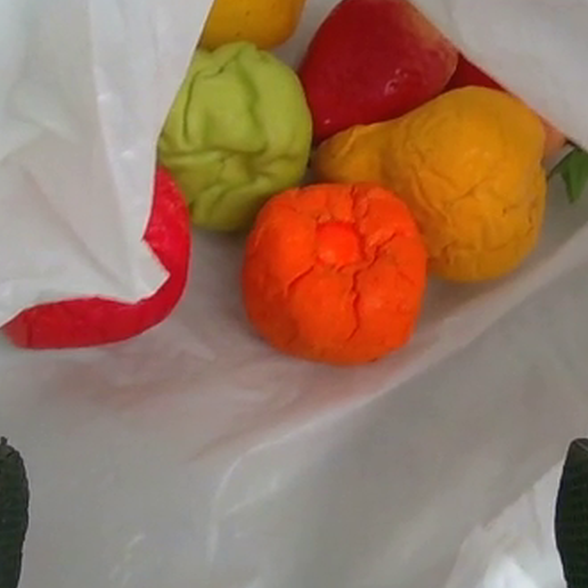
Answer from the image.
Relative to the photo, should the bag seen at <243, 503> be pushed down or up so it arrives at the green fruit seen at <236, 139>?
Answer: up
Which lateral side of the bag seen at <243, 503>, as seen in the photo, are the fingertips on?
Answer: right
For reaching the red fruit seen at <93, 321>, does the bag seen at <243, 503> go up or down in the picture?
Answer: up
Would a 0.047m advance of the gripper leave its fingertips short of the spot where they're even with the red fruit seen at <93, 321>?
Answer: yes
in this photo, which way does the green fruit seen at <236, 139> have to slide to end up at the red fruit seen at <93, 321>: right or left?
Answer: left
